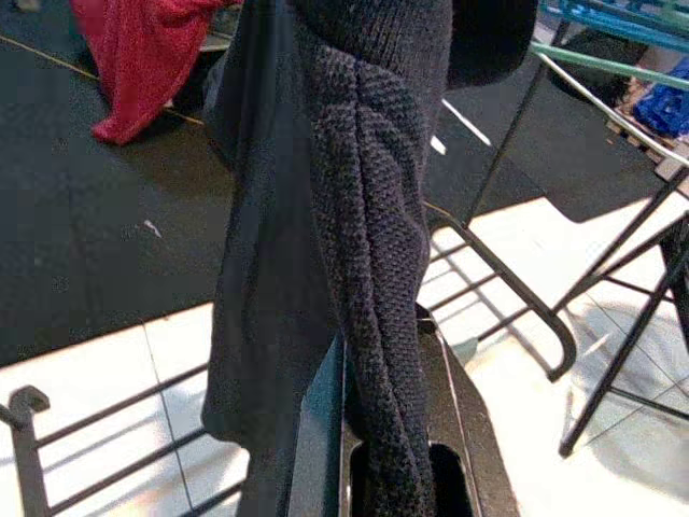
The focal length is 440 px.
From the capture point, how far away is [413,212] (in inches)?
2.99

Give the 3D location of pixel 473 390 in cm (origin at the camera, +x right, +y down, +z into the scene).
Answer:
(2.1, 2.2, 7.3)

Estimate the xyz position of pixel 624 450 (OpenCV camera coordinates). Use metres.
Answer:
(0.596, 0.416, 0.945)

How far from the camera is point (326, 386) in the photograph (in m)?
0.075

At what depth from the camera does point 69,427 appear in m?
0.780

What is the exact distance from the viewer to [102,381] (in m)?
0.843

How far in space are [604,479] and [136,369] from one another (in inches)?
38.39

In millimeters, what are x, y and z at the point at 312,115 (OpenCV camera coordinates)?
(-6, -23, 70)

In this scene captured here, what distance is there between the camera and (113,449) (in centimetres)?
78.0

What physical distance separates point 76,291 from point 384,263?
1.064 m

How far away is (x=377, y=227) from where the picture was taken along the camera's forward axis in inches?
2.64

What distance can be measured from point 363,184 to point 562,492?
3.353 ft

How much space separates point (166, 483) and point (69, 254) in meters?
0.564

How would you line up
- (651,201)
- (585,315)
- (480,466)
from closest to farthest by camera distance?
(480,466) < (651,201) < (585,315)

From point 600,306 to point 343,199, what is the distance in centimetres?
131.3

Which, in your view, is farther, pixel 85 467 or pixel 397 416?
pixel 85 467

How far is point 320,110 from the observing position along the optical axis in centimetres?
7.0

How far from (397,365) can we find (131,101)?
133.1cm

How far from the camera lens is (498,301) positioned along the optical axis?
1127 mm

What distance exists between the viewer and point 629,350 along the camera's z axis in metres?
0.867

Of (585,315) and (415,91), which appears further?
(585,315)

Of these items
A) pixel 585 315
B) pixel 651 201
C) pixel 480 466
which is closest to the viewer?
pixel 480 466

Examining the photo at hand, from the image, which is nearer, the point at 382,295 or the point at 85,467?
the point at 382,295
